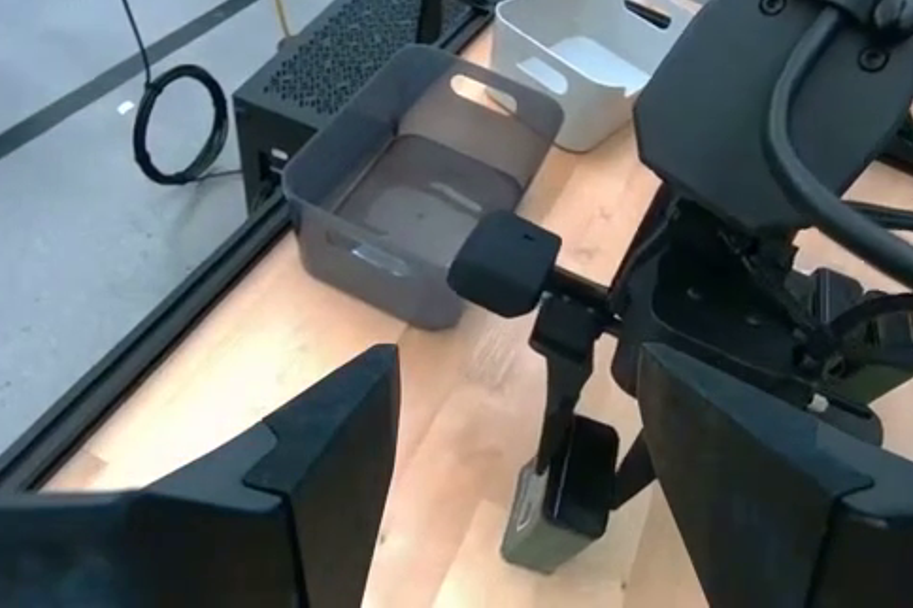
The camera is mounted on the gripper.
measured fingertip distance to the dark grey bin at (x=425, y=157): 429 mm.
